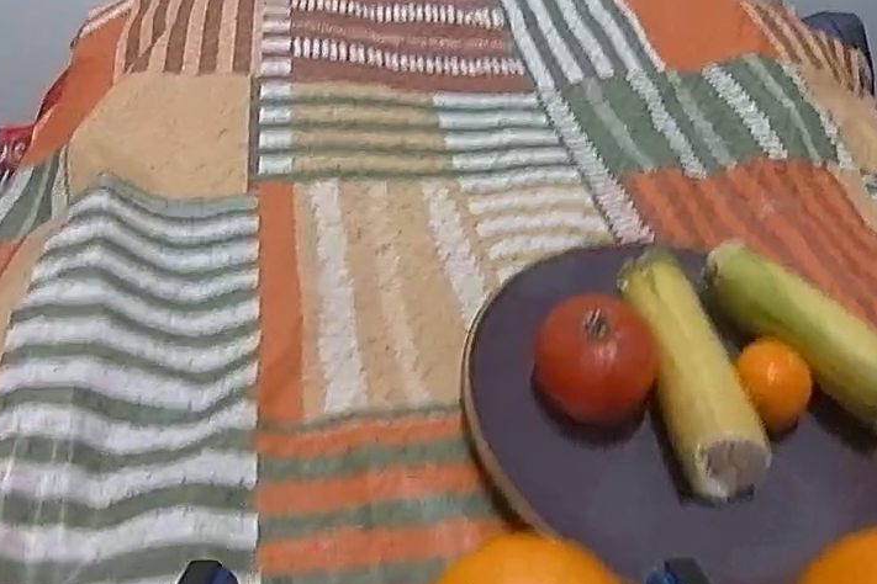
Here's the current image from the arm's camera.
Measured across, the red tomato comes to 4.7 cm.
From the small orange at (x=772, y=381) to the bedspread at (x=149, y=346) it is 26.4 cm.
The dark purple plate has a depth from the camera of 27.7 cm.
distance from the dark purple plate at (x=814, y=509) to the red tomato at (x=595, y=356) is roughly 11.2 cm
